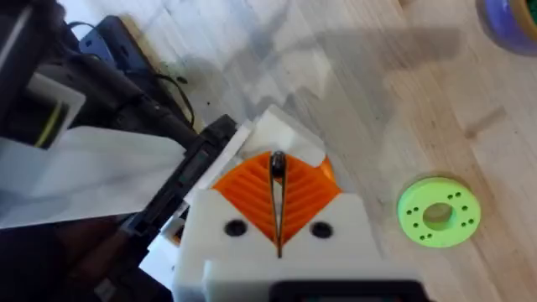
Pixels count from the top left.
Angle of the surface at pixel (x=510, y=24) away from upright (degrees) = 5
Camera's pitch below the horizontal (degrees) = 69
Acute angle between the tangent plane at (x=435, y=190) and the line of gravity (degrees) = 86
